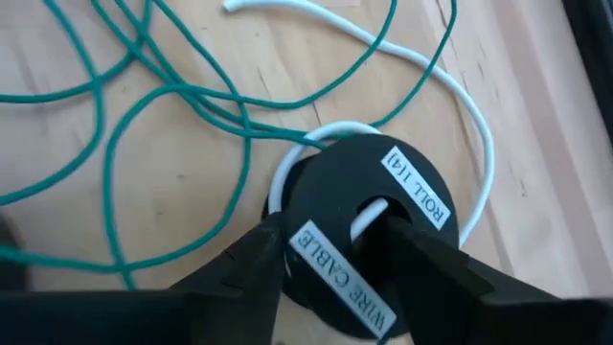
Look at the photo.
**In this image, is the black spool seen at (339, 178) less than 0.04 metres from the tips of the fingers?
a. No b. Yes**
b. Yes

